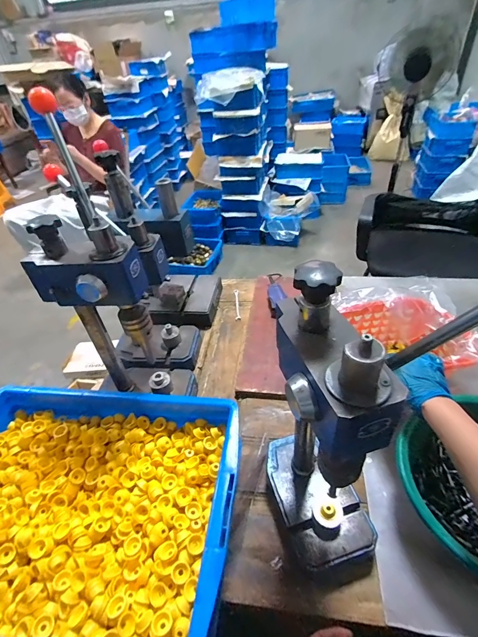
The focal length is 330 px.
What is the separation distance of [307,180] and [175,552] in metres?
2.376

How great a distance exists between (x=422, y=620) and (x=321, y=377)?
39.7cm

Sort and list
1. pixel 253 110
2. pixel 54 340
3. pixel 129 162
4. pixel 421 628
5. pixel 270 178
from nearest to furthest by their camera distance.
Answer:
pixel 421 628 → pixel 54 340 → pixel 253 110 → pixel 129 162 → pixel 270 178

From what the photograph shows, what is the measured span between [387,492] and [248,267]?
1.945 metres

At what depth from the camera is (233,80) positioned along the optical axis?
1784 millimetres

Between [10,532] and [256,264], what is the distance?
2.050m

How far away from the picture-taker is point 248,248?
7.683ft

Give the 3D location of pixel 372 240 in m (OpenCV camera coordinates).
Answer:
(0.560, -0.329, 1.391)

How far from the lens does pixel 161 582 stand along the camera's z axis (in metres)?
0.434

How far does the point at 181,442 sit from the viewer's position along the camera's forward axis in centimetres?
59.8

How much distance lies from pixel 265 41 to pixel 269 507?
2.410 metres

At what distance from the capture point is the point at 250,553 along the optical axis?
506mm

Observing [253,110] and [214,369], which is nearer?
[214,369]

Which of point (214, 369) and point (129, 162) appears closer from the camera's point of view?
point (214, 369)

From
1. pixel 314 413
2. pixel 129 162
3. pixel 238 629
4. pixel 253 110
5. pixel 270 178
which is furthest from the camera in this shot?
pixel 270 178

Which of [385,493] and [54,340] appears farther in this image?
[54,340]

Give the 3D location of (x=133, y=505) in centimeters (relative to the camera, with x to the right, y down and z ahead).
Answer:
(-16.6, 29.4, 52.0)

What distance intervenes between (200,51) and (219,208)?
1.130m

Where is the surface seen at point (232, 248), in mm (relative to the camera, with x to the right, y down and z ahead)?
(-45, -495, 2328)

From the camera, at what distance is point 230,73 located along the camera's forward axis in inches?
73.00

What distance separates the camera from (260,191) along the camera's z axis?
2.176 m

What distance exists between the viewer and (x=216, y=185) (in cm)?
233.8

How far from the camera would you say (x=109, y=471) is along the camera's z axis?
0.574 meters
